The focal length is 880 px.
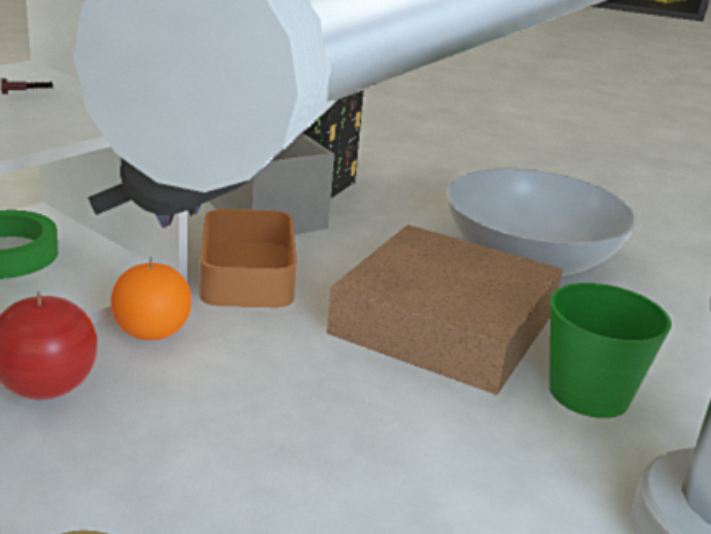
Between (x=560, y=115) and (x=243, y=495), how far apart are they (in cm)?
100.0

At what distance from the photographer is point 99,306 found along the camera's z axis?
754mm

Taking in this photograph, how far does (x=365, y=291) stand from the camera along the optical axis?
74.2cm

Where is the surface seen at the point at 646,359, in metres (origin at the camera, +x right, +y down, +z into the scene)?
(0.214, 0.068, 0.666)

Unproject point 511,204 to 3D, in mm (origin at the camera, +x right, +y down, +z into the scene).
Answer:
(174, -70, 992)

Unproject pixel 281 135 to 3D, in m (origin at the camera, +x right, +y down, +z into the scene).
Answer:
(-0.026, -0.046, 0.307)

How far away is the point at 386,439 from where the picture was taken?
0.647m

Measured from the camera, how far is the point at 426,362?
0.729 meters

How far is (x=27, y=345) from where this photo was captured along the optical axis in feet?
1.986

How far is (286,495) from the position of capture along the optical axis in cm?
58.4

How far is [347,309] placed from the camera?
2.449ft

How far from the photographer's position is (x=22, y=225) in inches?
33.47

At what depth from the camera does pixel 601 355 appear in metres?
0.660
